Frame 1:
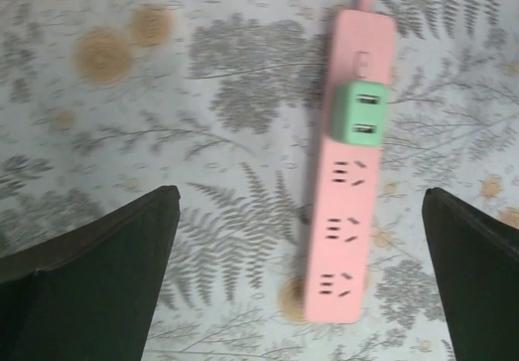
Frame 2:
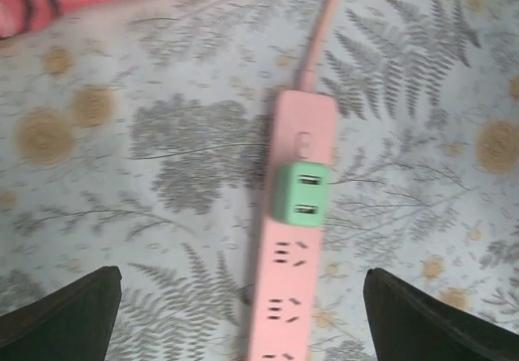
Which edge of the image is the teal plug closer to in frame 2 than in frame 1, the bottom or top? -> Bottom
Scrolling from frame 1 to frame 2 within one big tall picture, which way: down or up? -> Up
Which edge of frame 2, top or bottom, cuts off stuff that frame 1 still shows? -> Bottom
